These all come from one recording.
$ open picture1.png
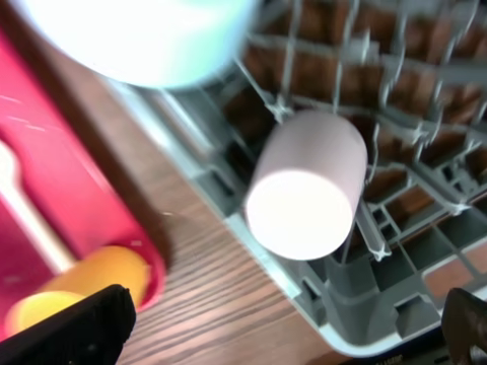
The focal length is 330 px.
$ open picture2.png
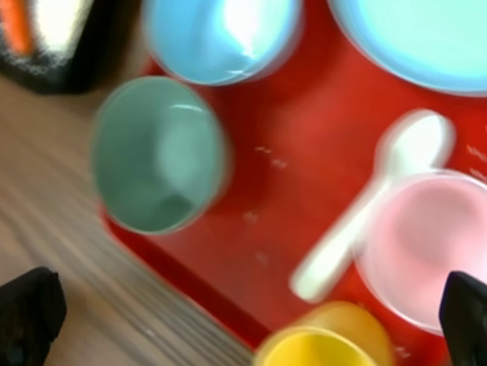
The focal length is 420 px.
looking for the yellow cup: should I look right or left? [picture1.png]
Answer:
Left
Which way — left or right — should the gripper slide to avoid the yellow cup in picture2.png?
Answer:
Left
